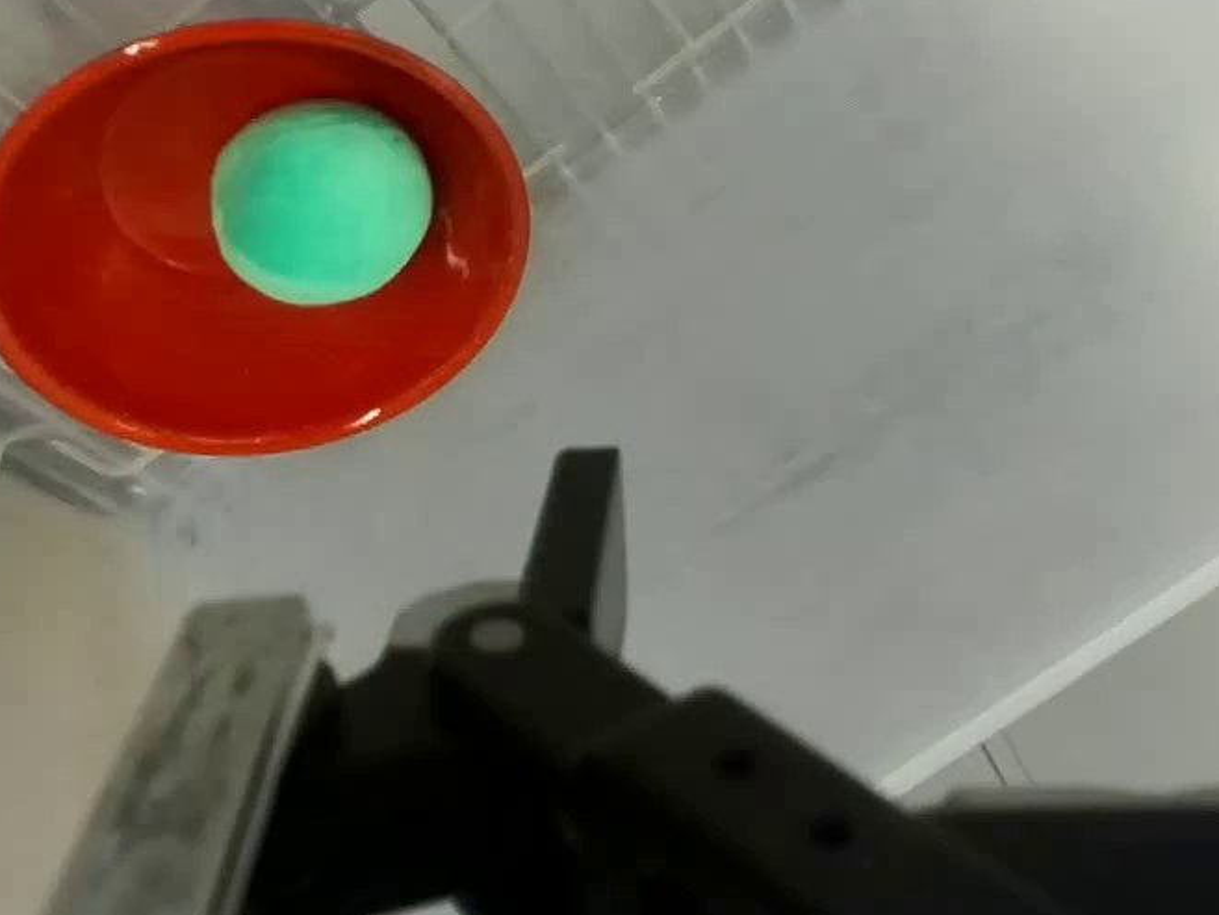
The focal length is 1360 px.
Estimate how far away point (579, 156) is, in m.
0.477
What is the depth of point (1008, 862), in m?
0.092
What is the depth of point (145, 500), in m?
0.508
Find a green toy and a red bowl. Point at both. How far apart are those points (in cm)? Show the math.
Green toy: at (321, 205), depth ≈ 40.2 cm
Red bowl: at (145, 320), depth ≈ 43.8 cm
Gap in the image plane ≈ 7.6 cm
Depth gap = 43.8 - 40.2 = 3.6 cm
Total distance = sqrt(gap in the image plane^2 + depth gap^2) = sqrt(7.6^2 + 3.6^2) = 8.4 cm
